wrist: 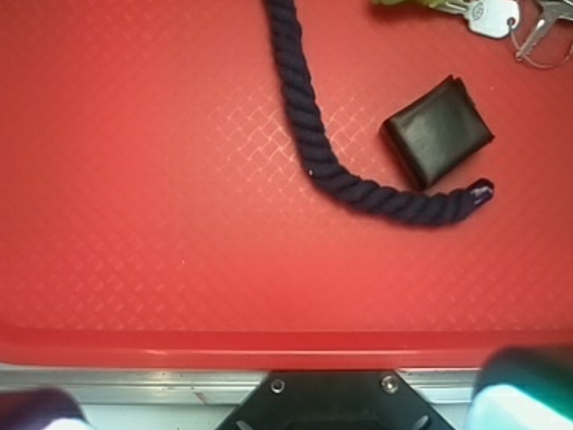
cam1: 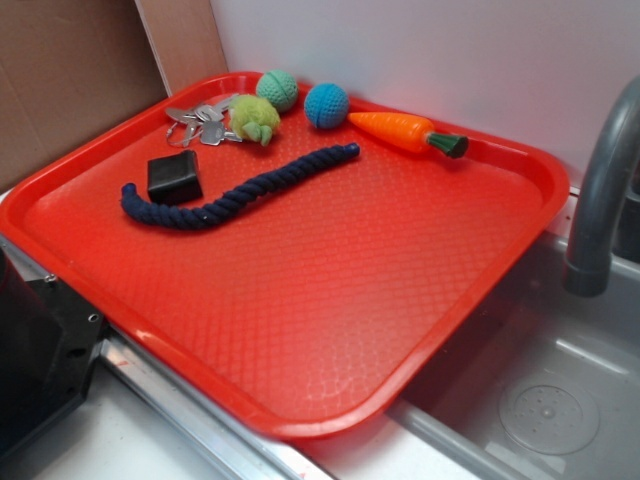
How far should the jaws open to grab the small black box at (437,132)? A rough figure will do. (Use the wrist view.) Roughly 0.05 m
